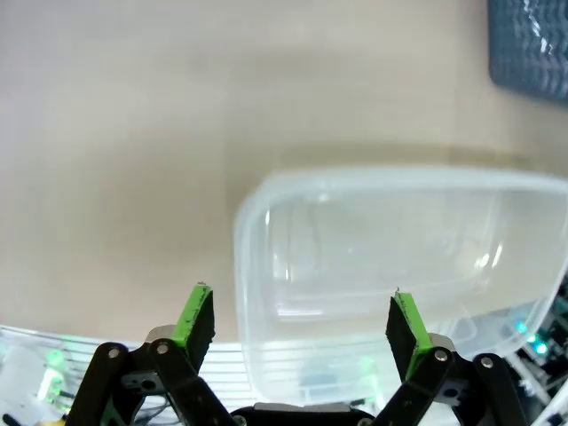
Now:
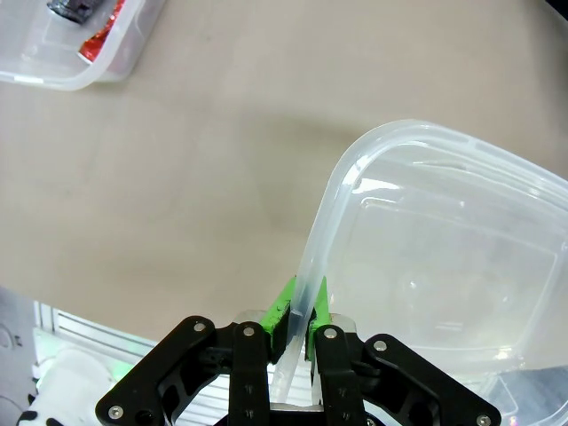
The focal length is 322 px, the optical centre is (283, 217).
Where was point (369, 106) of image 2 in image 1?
[62, 59]
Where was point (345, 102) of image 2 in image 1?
[41, 68]
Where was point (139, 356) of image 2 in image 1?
[56, 339]
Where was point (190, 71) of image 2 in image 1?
out of view
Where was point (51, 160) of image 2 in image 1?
out of view
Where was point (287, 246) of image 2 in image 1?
[45, 226]
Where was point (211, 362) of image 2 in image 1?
on the gripper
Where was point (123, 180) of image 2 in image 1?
out of view
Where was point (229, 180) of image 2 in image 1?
out of view
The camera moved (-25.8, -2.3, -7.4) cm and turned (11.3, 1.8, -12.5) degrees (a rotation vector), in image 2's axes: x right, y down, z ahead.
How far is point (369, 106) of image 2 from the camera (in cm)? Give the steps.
Same point in image 1: (62, 59)
Lens distortion: too large to triangulate
Depth by eye ≈ 30.6 cm
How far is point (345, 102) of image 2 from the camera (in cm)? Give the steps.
Same point in image 1: (41, 68)
Lens distortion: too large to triangulate
Depth by eye ≈ 30.3 cm
